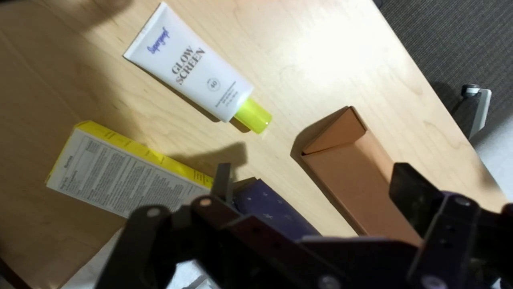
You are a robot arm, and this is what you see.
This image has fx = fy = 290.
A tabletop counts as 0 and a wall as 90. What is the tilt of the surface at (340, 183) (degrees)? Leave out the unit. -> 53
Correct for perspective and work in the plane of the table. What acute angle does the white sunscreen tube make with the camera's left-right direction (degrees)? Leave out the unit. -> 39
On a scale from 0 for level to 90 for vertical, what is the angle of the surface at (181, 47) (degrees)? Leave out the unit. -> 13
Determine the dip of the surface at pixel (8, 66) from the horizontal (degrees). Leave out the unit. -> 0
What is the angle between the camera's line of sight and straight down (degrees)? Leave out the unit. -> 17
